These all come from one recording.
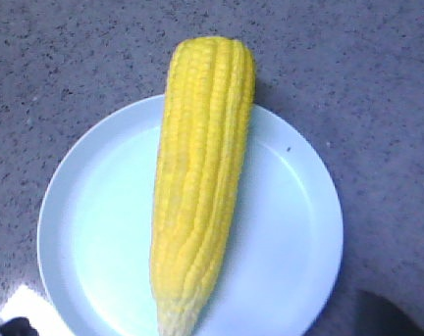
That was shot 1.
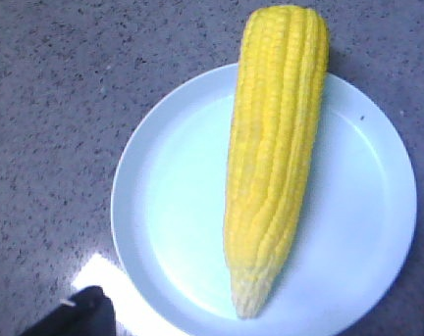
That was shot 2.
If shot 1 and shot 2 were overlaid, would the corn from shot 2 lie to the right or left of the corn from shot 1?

Right

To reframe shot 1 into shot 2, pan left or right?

Left

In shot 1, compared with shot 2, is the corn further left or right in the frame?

Left

